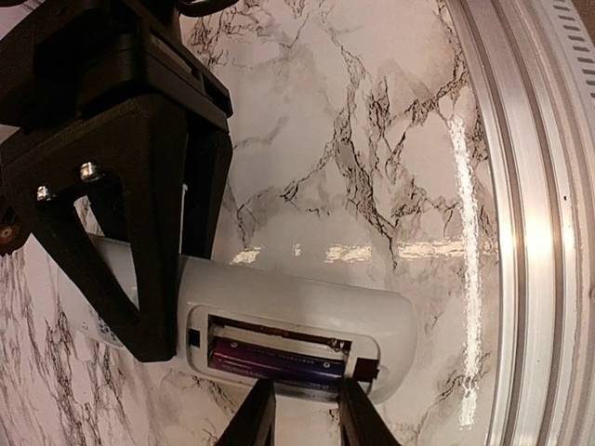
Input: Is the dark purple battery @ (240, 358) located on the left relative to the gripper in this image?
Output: yes
